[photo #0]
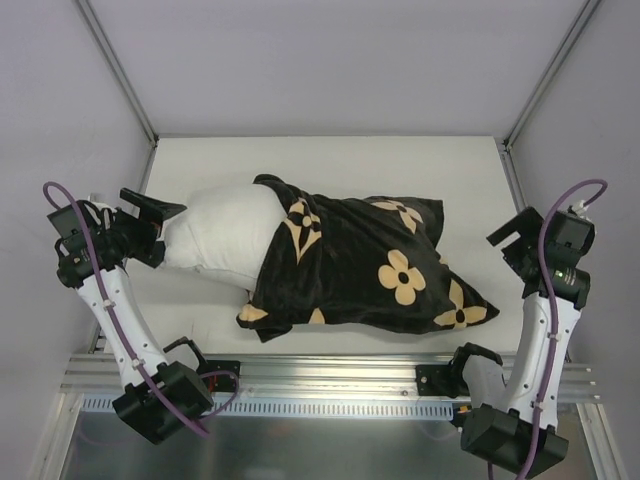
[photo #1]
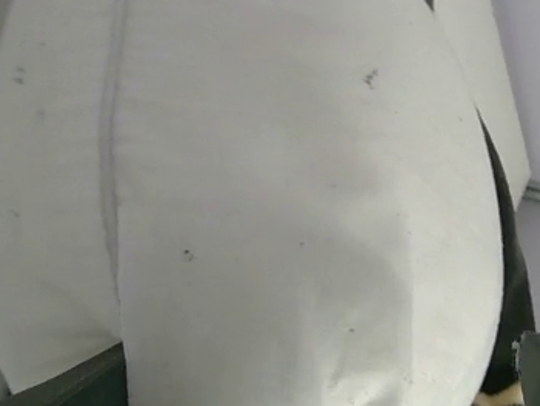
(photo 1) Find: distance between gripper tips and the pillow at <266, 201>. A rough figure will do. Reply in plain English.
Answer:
approx 4 cm
